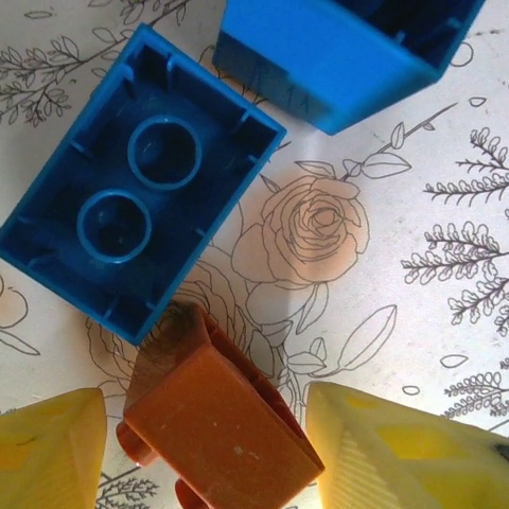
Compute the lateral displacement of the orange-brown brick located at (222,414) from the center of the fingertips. 0.2 centimeters to the right
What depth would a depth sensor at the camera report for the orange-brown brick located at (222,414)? 6.8 centimeters
